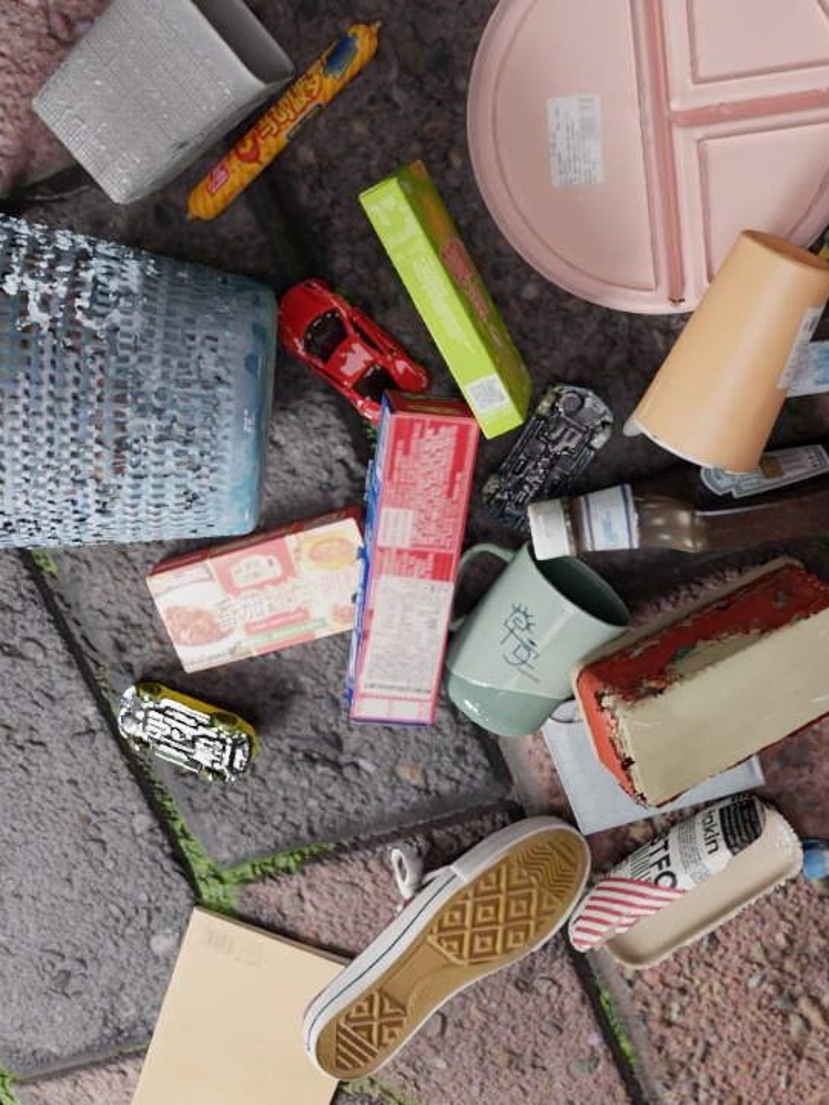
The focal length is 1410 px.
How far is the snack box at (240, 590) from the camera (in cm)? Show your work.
Opposite edges: (160, 620), (363, 562)
Real size ≈ 14.1 cm
Size in the image = √((363 - 160)² + (620 - 562)²) = 211 px
Depth = focal length · real size / size in the image = 1410 · 14.1 / 211 = 94.2 cm
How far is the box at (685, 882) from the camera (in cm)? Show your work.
Opposite edges: (576, 949), (784, 818)
Real size ≈ 16.8 cm
Size in the image = √((784 - 576)² + (949 - 818)²) = 246 px
Depth = focal length · real size / size in the image = 1410 · 16.8 / 246 = 96.3 cm
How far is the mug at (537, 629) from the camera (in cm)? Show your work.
Opposite edges: (526, 544), (526, 736)
Real size ≈ 12.3 cm
Size in the image = 736 - 544 = 192 px
Depth = focal length · real size / size in the image = 1410 · 12.3 / 192 = 90.3 cm
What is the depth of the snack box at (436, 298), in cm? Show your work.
Opposite edges: (389, 176), (517, 428)
Real size ≈ 16.5 cm
Size in the image = √((517 - 389)² + (428 - 176)²) = 283 px
Depth = focal length · real size / size in the image = 1410 · 16.5 / 283 = 82.2 cm
